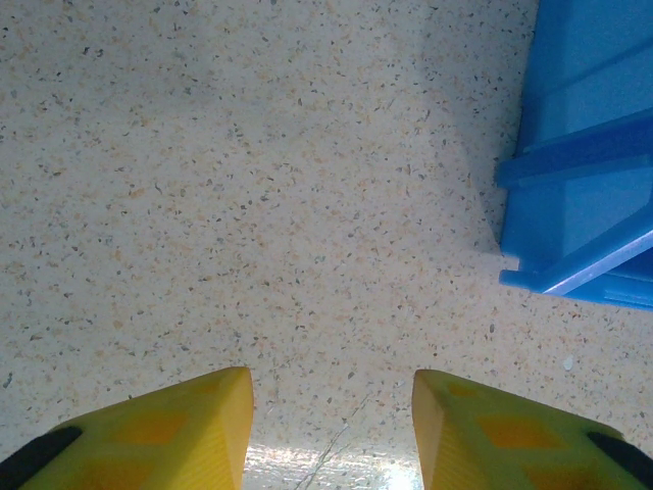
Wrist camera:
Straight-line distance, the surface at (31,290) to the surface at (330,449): seven inches.
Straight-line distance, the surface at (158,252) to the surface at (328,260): four inches.
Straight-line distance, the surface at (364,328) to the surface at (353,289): one inch.
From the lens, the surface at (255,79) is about nine inches away.
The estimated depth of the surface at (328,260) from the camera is nine inches.
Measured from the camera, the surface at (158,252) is eight inches away.
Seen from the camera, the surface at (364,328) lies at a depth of nine inches.
